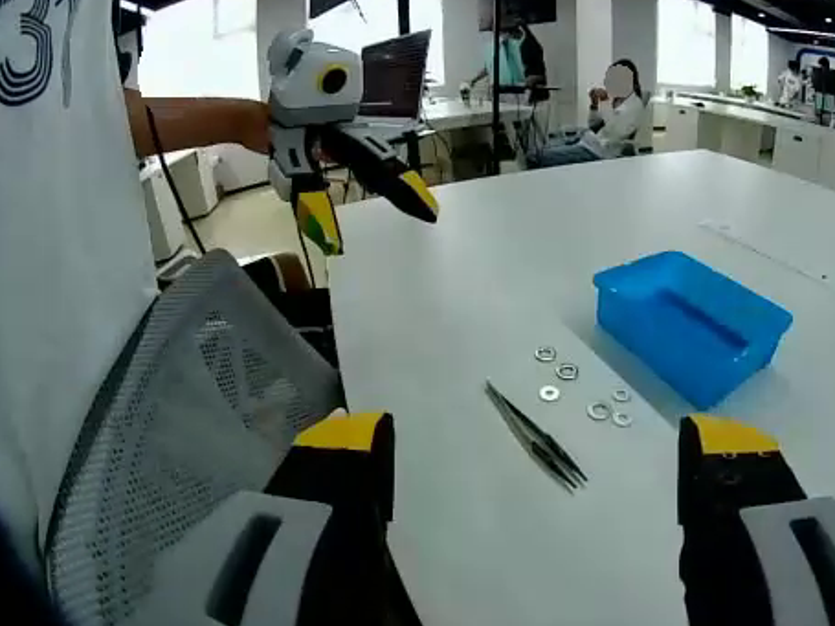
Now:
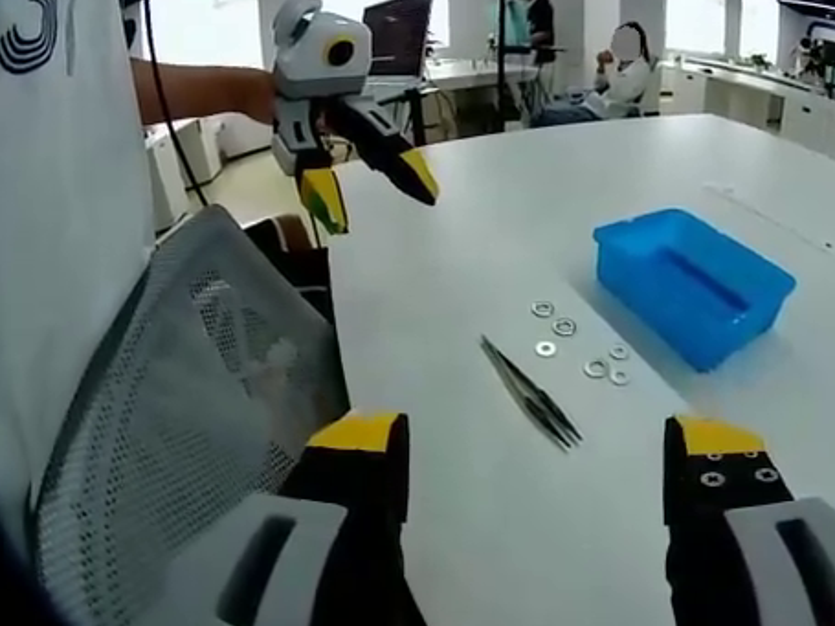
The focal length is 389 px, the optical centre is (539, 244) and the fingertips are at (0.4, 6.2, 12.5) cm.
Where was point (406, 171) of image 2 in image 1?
[405, 191]
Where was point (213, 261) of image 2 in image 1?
[215, 303]
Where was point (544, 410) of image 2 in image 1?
[550, 453]
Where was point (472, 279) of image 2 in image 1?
[474, 324]
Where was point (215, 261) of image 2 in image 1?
[217, 303]
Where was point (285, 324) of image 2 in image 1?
[285, 363]
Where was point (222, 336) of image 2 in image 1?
[222, 372]
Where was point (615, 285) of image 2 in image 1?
[616, 329]
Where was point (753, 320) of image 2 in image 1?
[752, 357]
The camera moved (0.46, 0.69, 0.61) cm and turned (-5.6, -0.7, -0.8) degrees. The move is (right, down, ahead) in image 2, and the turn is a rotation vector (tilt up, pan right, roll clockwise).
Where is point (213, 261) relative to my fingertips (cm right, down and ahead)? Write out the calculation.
Same point in image 1: (215, 303)
Lens distortion: too large to triangulate
Estimated depth ≈ 20.6 cm
Right of the camera ≈ -23.4 cm
Down from the camera ≈ 1.2 cm
From the fingertips = (right, down, depth) - fingertips = (-23.4, 1.2, 20.6) - (0.4, 6.2, 12.5) = (-23.8, -5.0, 8.1) cm
If I closed now, would that point be between the fingertips? no
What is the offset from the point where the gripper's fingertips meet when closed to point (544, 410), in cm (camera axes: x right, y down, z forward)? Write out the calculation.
Same point in image 1: (550, 453)
Lens distortion: too large to triangulate
Estimated depth ≈ 25.2 cm
Right of the camera ≈ 0.4 cm
Down from the camera ≈ 11.5 cm
From the fingertips = (right, down, depth) - fingertips = (0.4, 11.5, 25.2) - (0.4, 6.2, 12.5) = (0.0, 5.3, 12.7) cm
If I closed now, would that point be between the fingertips? no
